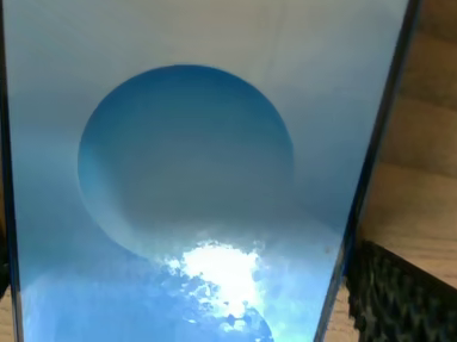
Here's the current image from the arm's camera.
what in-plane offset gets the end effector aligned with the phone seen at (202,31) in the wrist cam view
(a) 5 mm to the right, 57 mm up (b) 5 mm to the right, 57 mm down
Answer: (a) 5 mm to the right, 57 mm up
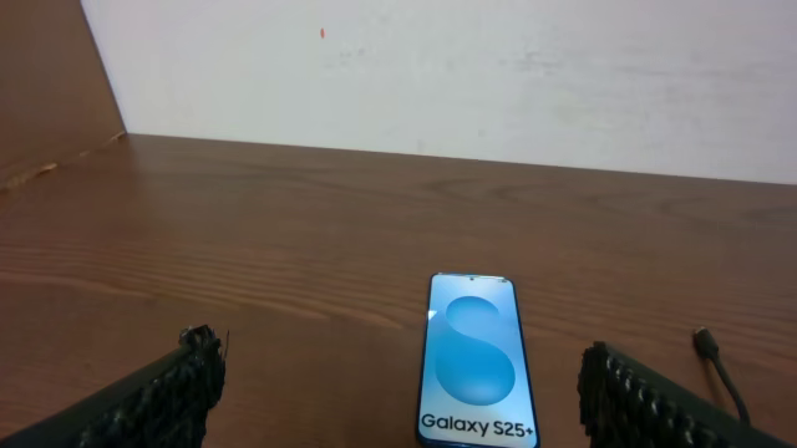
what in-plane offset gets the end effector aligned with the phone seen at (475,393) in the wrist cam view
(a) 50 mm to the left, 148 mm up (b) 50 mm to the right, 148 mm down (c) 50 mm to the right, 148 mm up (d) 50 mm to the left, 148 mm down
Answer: (b) 50 mm to the right, 148 mm down
